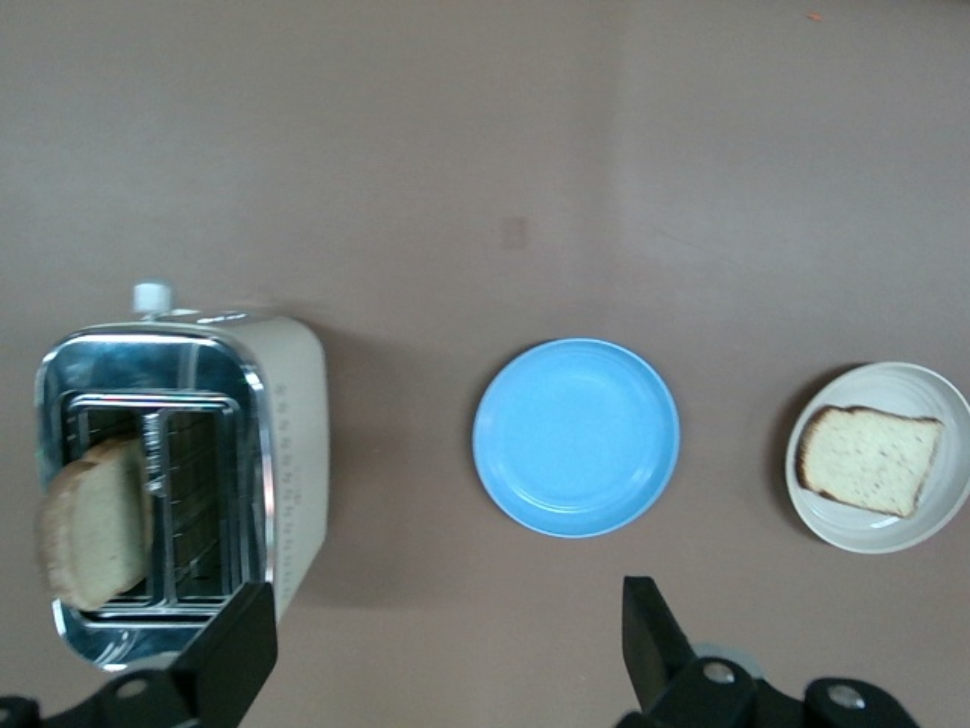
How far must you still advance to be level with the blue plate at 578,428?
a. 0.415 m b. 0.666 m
a

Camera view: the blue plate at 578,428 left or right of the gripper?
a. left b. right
b

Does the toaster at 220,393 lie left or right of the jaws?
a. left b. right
a

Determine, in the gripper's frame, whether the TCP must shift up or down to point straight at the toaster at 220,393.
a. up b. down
a

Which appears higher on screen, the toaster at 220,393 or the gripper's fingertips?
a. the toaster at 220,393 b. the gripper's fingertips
a

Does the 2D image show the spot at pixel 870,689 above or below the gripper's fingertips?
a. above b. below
b

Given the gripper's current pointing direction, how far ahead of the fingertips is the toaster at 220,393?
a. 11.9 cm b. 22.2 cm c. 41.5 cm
b

